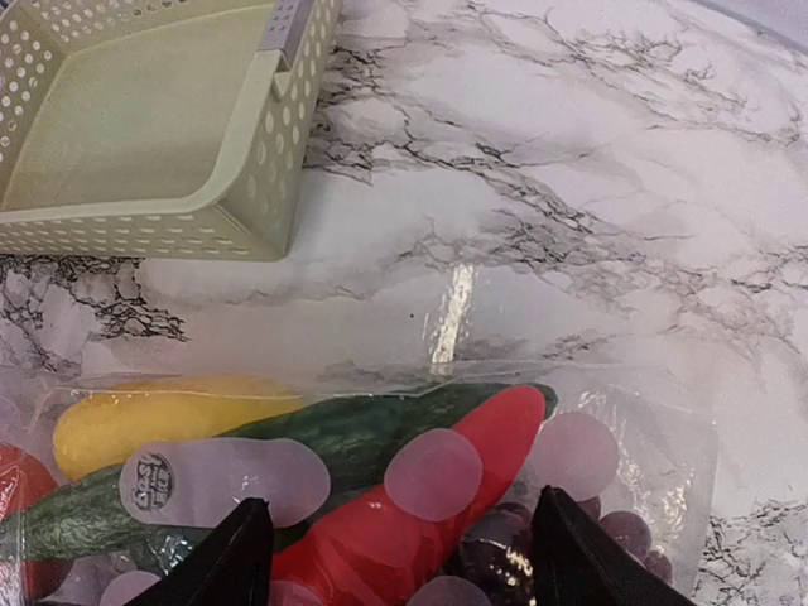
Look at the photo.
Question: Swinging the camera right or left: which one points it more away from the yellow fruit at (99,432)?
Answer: right

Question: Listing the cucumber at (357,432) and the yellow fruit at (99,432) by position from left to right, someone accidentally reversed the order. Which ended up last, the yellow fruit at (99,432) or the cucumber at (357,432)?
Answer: the yellow fruit

